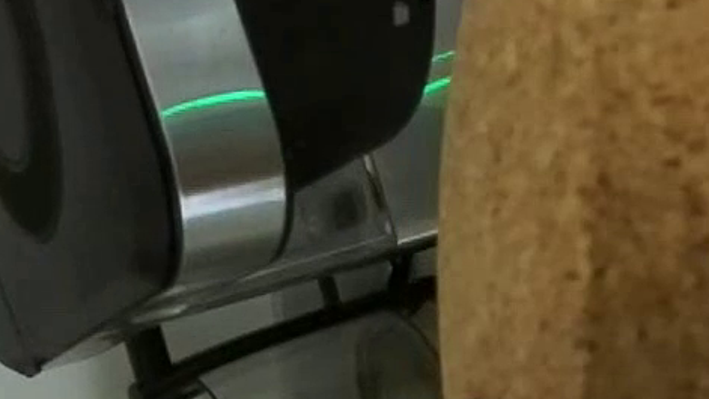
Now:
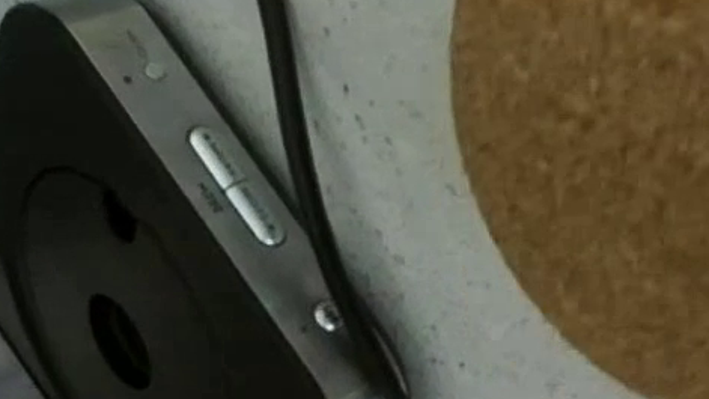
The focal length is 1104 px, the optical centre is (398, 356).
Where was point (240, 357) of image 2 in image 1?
out of view
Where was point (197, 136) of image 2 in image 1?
out of view
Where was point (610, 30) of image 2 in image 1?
out of view
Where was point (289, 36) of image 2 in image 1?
out of view
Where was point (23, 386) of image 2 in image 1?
out of view
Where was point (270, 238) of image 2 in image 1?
out of view
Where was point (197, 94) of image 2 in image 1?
out of view
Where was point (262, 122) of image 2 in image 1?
out of view
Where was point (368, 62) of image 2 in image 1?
out of view
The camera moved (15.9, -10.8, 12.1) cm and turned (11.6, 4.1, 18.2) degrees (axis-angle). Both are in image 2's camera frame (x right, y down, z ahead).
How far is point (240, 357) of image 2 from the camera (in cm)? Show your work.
In image 1: out of view, so can't triangulate
Depth: about 32.4 cm
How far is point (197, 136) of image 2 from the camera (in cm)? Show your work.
In image 1: out of view, so can't triangulate
Depth: about 31.7 cm
